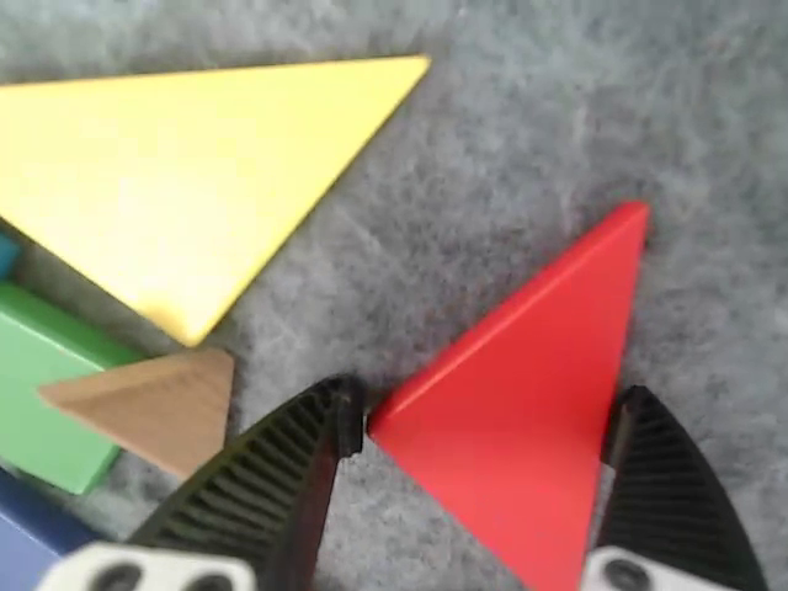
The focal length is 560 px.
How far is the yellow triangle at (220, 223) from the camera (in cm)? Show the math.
True size: about 4.3 cm
Edge pixels: (210, 71), (227, 311)
Apparent size = sqrt((227 - 210)^2 + (311 - 71)^2) = 241 px
Depth = focal length * true size / apparent size = 560 * 4.3 / 241 = 10.0 cm
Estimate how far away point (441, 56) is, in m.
0.101
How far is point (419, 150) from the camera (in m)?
0.106
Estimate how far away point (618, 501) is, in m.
0.087
